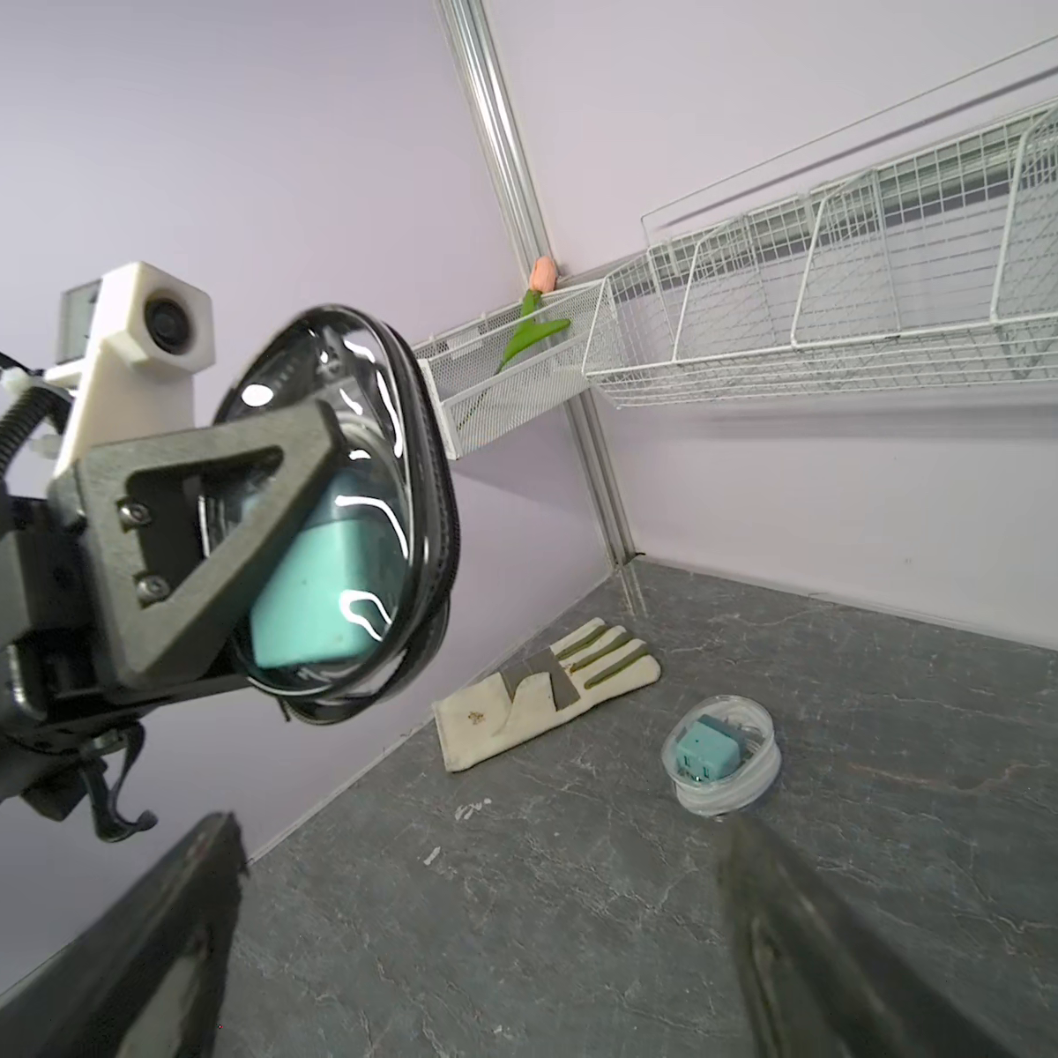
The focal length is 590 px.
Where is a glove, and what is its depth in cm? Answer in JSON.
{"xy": [540, 704], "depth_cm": 67.0}
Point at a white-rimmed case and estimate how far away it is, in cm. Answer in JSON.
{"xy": [719, 754], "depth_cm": 49.3}
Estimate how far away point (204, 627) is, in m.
0.150
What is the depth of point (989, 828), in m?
0.401
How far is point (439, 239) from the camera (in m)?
0.755
